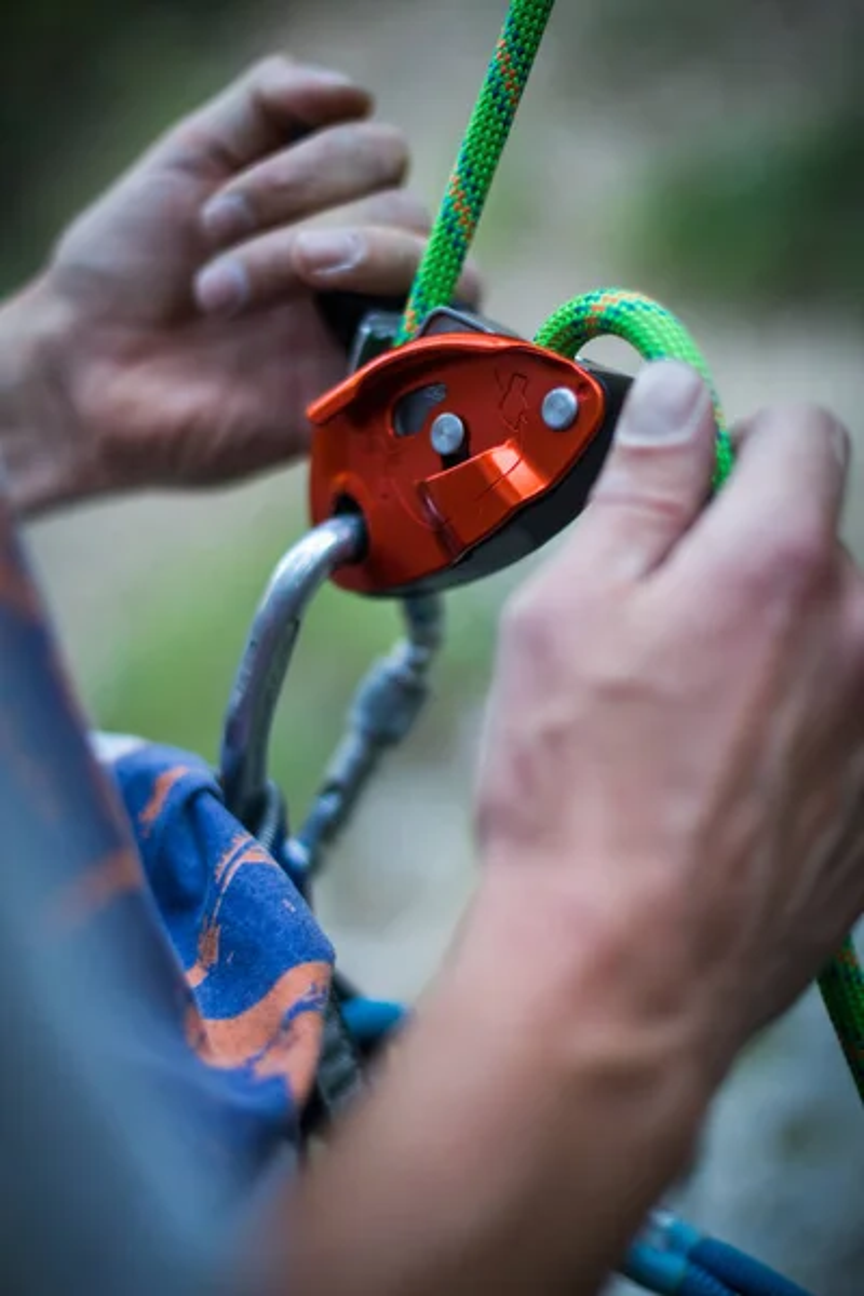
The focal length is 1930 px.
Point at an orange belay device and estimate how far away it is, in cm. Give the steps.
Location: (459, 452)
Edges: (314, 523), (621, 374)
Size in the image = sqrt((621 - 314)**2 + (523 - 374)**2) = 341 px
Actual size ~ 8.9 cm
Distance from the camera = focal length * actual size / size in the image = 1930 * 8.9 / 341 = 50.4 cm
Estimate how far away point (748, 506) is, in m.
0.405
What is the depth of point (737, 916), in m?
0.393
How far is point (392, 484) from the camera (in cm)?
52.3
